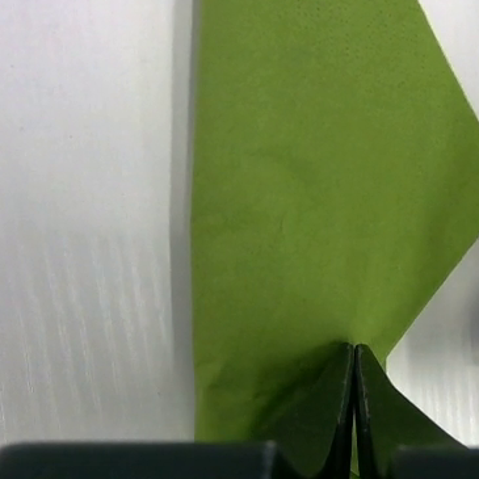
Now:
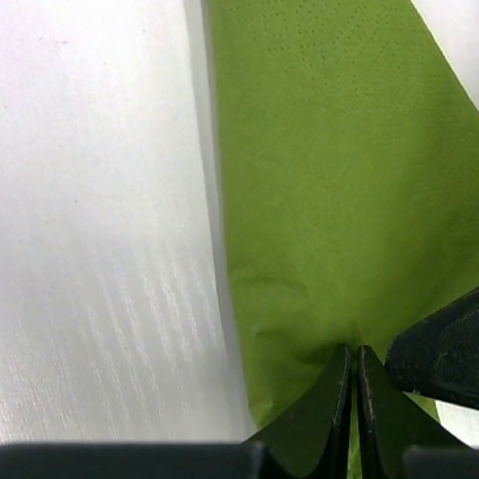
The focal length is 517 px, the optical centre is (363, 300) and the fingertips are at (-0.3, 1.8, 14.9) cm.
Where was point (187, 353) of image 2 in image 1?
[132, 357]
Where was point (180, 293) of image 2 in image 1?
[131, 284]
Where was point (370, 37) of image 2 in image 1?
[365, 1]
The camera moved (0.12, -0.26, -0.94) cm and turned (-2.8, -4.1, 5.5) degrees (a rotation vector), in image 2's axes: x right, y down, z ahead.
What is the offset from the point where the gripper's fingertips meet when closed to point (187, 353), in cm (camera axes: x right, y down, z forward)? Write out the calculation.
Same point in image 1: (132, 357)
Lens distortion: small
Corrected for the turn = (132, 357) rotated by (2.8, 4.1, -5.5) degrees = (181, 350)
Shift in x = 181 − 187 = -6 px, too small to triangulate
Estimated depth ≈ 14.4 cm
Right of the camera = (x − centre x) × depth / focal length = (187 − 363) × 14.4 / 517 = -4.9 cm
Down from the camera = (y − centre y) × depth / focal length = (353 − 300) × 14.4 / 517 = 1.5 cm
Offset = (right, down, depth) − fingertips = (-4.9, 1.5, 14.4) − (-0.3, 1.8, 14.9) = (-4.6, -0.3, -0.5) cm
Would the fingertips close on that exact spot? maybe
